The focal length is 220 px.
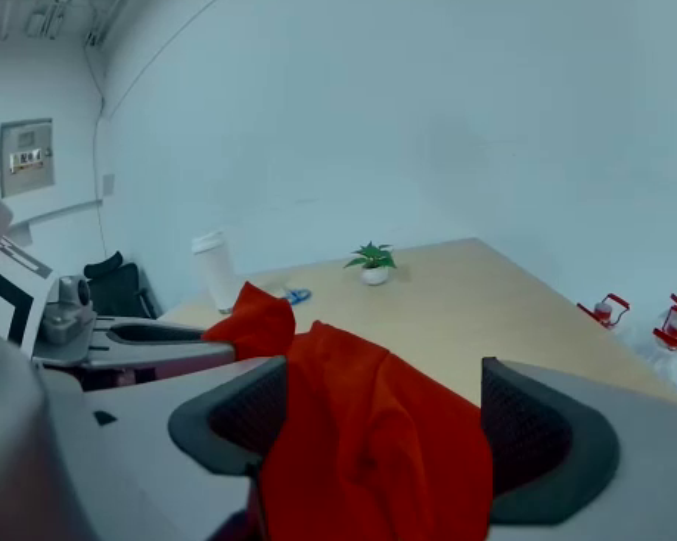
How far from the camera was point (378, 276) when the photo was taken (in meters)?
0.483

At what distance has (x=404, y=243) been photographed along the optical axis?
0.742 meters

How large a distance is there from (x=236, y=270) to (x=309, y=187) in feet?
1.910

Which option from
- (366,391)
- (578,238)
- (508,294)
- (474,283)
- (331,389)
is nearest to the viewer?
(366,391)

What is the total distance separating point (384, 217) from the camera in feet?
2.408

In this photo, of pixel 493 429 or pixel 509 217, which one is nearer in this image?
pixel 493 429

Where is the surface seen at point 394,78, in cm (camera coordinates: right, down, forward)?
(15.6, -60.3, 54.3)

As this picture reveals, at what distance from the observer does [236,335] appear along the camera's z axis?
0.579 feet

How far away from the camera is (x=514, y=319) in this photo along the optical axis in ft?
0.871

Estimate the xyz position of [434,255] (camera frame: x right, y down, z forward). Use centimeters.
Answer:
(26.8, -3.9, 58.8)

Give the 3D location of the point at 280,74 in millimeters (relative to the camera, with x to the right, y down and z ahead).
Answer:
(-244, -719, 660)

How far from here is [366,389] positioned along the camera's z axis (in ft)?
0.689

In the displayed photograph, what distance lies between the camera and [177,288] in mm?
1402

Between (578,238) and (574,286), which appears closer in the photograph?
(578,238)

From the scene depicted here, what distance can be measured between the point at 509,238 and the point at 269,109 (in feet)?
3.249

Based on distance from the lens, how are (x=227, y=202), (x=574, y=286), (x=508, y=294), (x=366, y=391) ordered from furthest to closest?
(x=227, y=202), (x=574, y=286), (x=508, y=294), (x=366, y=391)

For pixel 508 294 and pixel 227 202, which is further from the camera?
pixel 227 202

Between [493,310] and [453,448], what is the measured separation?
0.237m

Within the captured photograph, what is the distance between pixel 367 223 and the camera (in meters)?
0.764

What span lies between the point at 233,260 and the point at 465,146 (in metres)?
1.091

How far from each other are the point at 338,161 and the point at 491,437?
0.791 m

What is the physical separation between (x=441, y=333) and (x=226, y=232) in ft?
3.410

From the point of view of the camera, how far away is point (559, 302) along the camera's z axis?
0.827ft
